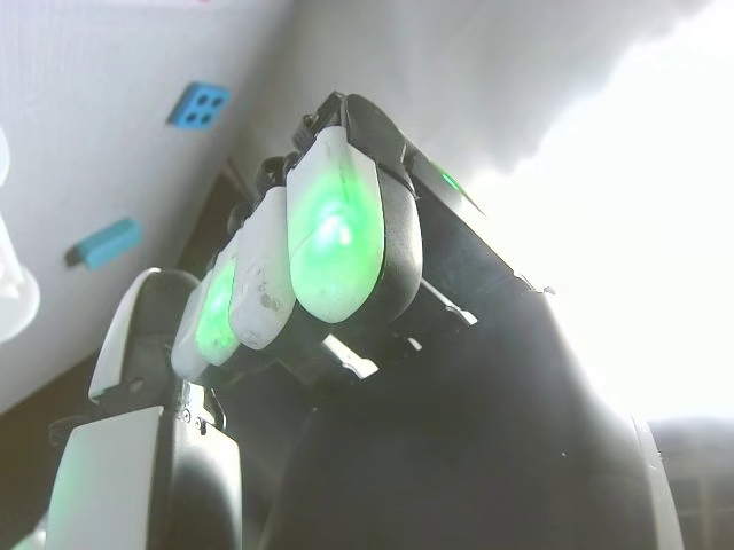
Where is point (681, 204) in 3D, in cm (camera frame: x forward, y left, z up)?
(43.1, -33.3, 10.2)

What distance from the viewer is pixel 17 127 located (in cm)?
22.7

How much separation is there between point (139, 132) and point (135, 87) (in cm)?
4.8

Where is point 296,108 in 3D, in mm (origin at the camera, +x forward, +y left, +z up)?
(453, 115, 222)

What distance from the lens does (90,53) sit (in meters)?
0.23

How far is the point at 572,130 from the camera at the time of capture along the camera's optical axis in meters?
0.41

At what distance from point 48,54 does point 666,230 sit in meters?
0.58

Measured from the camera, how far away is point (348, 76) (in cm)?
41.0

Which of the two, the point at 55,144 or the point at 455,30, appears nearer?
the point at 55,144

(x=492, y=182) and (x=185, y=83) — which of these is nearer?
(x=185, y=83)

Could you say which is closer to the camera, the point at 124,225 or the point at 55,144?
the point at 55,144

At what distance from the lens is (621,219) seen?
454 mm

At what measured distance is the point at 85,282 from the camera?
0.43 metres

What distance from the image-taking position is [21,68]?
0.20m

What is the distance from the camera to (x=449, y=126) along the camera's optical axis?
41.9 centimetres

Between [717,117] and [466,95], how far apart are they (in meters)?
0.25

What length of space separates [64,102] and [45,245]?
157mm

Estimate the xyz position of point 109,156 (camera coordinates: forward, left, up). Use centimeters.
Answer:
(30.9, 23.4, 11.3)

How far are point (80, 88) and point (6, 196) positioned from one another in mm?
97

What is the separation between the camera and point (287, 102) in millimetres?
452

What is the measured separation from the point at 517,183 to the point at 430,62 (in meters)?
0.17
